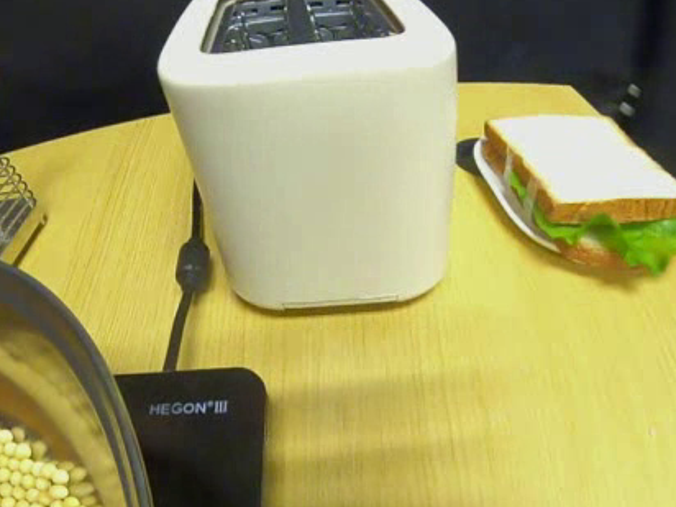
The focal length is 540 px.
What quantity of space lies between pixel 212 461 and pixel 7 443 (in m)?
0.09

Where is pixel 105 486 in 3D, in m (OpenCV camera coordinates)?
(-0.082, 0.094, 0.158)

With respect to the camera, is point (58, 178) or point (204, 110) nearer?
point (204, 110)

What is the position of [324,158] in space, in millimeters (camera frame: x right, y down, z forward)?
(-5, -46, 222)

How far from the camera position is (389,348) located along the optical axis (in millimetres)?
276

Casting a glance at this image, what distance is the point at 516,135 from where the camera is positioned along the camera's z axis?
0.35 metres

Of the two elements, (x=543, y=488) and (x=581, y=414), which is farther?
(x=581, y=414)

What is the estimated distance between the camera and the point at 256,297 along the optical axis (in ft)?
0.94

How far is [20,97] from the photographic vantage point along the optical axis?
586 mm

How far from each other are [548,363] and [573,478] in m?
0.07

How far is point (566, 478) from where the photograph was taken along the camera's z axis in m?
0.21

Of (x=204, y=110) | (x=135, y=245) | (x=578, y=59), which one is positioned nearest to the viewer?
(x=204, y=110)

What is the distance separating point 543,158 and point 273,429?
0.822ft

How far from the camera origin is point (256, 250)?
26.1 cm

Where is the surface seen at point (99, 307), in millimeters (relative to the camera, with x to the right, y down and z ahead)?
(-155, 37, 317)

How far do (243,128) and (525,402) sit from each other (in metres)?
0.20

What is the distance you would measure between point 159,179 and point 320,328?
0.22 m

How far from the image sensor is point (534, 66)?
697 millimetres

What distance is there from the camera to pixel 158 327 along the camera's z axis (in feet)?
0.98

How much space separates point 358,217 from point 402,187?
0.087 ft

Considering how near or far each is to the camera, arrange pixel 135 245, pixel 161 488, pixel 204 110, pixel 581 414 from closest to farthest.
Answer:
pixel 161 488 → pixel 204 110 → pixel 581 414 → pixel 135 245

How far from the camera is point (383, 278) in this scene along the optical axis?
0.910 feet

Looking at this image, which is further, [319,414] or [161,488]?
[319,414]
